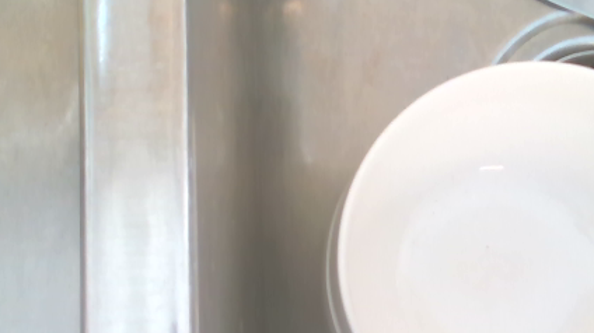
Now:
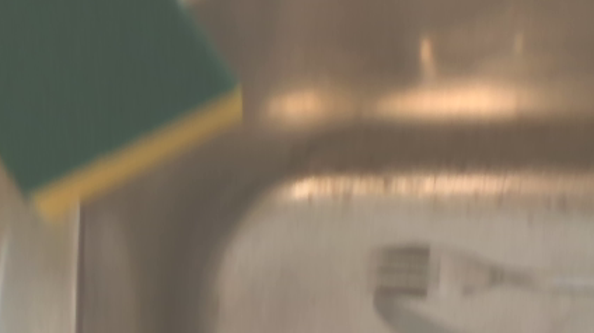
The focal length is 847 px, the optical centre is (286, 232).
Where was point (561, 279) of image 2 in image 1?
out of view
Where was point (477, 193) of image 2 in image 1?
out of view
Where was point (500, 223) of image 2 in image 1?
out of view
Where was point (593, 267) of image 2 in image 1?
out of view
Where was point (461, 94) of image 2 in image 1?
out of view
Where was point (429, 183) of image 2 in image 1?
out of view
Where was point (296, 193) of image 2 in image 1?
out of view
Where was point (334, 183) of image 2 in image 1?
out of view
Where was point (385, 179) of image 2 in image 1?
out of view
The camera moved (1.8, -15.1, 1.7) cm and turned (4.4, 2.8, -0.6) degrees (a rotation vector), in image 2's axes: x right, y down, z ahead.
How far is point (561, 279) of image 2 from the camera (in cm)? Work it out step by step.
Same point in image 1: out of view, so can't triangulate
Depth: about 43.0 cm
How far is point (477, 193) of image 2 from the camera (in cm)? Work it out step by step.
Same point in image 1: out of view, so can't triangulate
Depth: about 43.1 cm
